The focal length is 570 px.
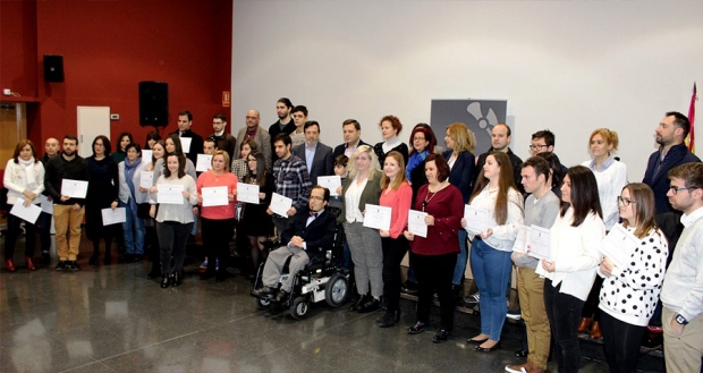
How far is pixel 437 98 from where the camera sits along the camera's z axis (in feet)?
26.2

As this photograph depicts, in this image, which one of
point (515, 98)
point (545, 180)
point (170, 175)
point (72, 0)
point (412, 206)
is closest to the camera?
point (545, 180)

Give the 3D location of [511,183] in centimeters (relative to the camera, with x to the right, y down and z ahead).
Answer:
(123, -3, 434)

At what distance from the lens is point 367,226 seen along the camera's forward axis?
4992mm

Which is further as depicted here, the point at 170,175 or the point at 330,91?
the point at 330,91

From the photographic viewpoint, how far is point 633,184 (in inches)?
128

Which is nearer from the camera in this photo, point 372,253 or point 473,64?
point 372,253

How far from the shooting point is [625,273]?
3.22 metres

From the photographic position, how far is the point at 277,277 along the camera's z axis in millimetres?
5418

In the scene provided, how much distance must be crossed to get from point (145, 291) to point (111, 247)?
2.17 m

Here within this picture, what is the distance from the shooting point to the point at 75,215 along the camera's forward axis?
21.9 feet

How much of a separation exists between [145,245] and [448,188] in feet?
15.2

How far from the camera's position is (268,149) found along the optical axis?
721 cm

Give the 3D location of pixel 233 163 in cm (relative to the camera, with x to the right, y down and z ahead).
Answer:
(-139, -27, 667)

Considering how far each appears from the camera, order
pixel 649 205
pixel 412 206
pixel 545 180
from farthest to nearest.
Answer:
1. pixel 412 206
2. pixel 545 180
3. pixel 649 205

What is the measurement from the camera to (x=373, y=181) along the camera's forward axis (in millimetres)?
5242

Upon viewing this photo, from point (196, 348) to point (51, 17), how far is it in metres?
6.47

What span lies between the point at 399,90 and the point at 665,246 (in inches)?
221

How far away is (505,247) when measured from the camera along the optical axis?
4309 mm

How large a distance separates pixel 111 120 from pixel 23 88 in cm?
135

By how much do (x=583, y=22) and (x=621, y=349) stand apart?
15.4ft

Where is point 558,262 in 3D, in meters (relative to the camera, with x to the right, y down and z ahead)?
(1.28, 0.47, 3.52)

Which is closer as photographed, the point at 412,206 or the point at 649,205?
the point at 649,205
